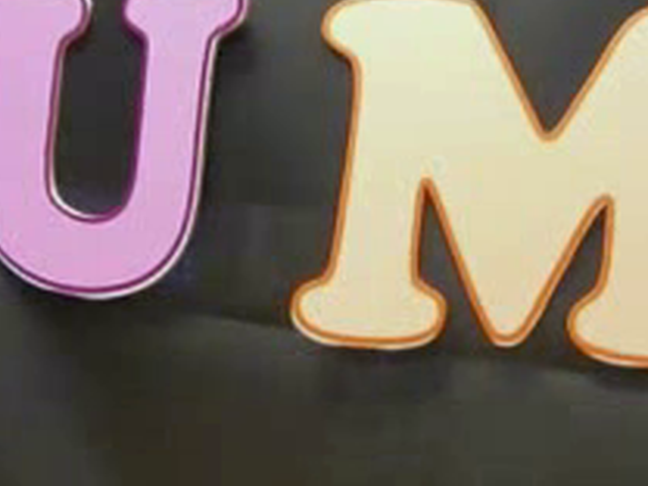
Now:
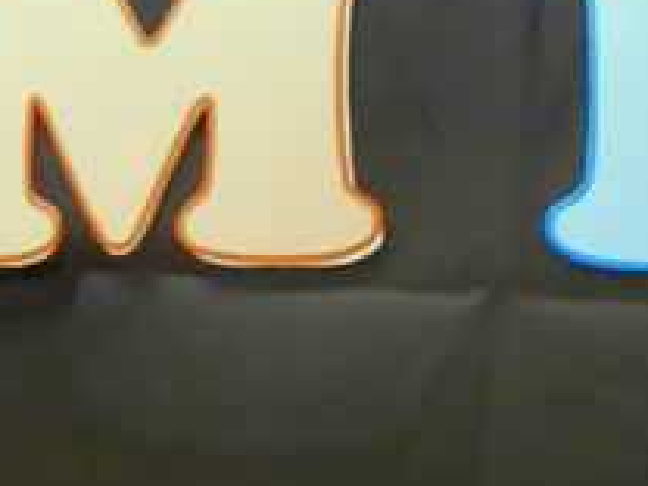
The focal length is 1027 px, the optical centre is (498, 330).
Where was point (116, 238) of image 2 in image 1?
[504, 329]
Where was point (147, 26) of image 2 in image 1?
[546, 120]
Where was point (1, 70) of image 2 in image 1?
[389, 149]
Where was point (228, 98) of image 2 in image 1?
[628, 199]
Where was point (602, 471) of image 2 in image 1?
out of view
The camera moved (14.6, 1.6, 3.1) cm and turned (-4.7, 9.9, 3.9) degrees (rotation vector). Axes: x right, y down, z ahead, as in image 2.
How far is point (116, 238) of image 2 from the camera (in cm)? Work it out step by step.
Same point in image 1: (504, 329)
Lens distortion: too large to triangulate
Estimated depth ≈ 68.6 cm
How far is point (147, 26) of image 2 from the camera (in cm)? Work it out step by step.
Same point in image 1: (546, 120)
Lens distortion: too large to triangulate
Estimated depth ≈ 67.7 cm
